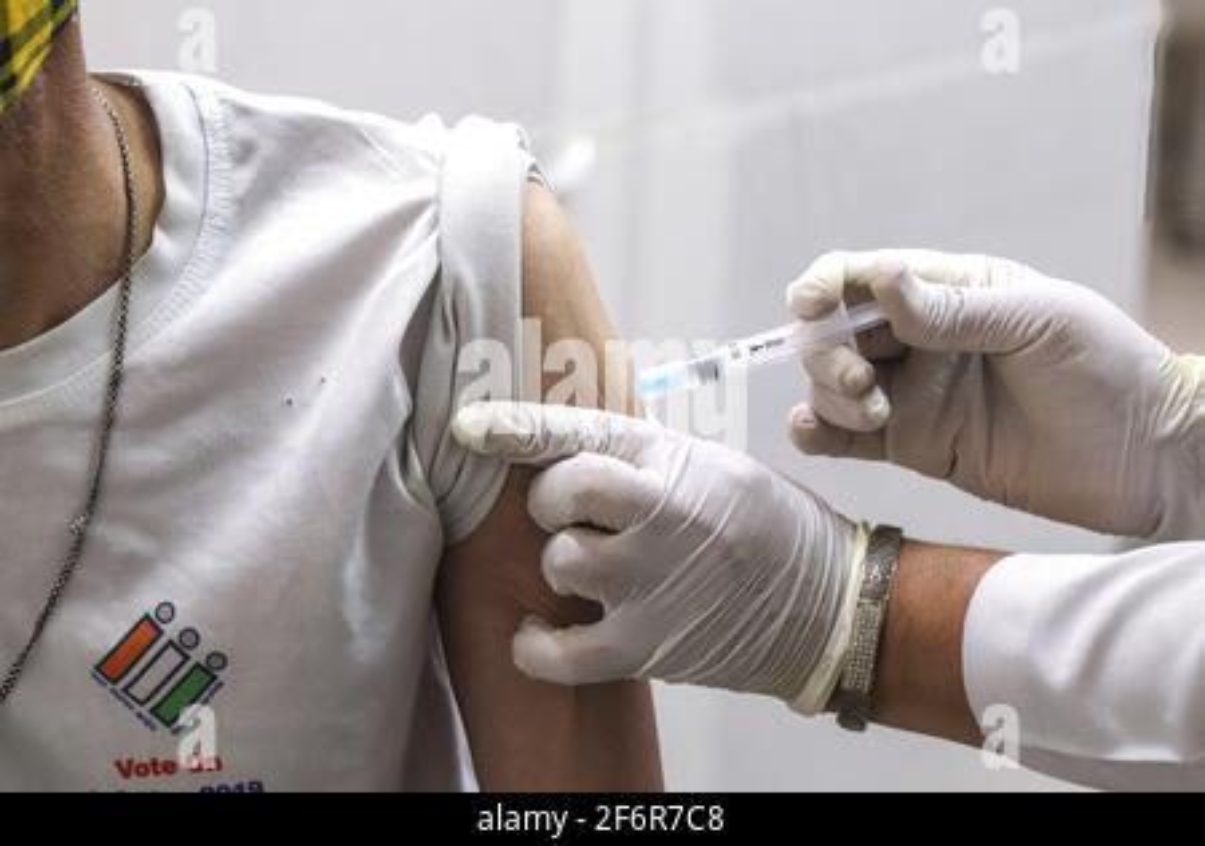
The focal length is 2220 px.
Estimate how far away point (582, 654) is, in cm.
74.1
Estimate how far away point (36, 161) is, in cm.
70.3
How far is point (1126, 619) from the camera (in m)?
0.74
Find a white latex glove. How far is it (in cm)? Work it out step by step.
Location: (676, 555)
Opposite edges: (456, 432), (842, 651)
Size in pixels = √((842 - 456)² + (651 - 432)²) = 444 px
Actual size ≈ 15.2 cm
Depth = focal length · actual size / size in pixels = 2220 · 15.2 / 444 = 76.0 cm
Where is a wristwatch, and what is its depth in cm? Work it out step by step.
Location: (868, 627)
Opposite edges: (850, 729), (887, 526)
Size in pixels = √((887 - 850)² + (729 - 526)²) = 206 px
Actual size ≈ 7.2 cm
Depth = focal length · actual size / size in pixels = 2220 · 7.2 / 206 = 77.6 cm
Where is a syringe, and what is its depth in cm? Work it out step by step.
Location: (759, 352)
Opposite edges: (638, 389), (882, 314)
Size in pixels = √((882 - 638)² + (389 - 314)²) = 255 px
Actual size ≈ 9.2 cm
Depth = focal length · actual size / size in pixels = 2220 · 9.2 / 255 = 80.1 cm
